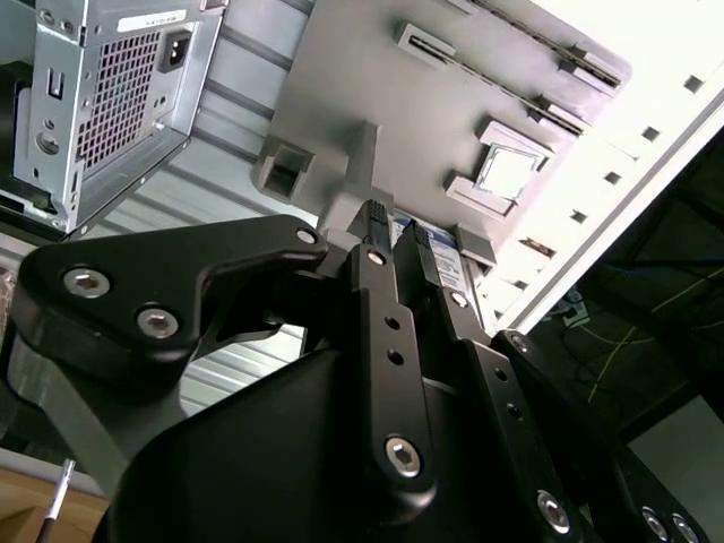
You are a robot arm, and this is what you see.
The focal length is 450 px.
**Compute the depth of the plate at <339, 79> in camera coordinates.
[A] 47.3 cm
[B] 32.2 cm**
B

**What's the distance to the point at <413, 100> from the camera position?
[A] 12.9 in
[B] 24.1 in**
A

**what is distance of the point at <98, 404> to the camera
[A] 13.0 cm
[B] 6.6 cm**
B

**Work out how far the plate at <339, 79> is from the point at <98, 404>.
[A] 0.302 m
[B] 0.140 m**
A

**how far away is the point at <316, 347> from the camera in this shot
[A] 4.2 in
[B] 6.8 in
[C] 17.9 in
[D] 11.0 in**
A

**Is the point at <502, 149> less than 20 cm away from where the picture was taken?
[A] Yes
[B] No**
B

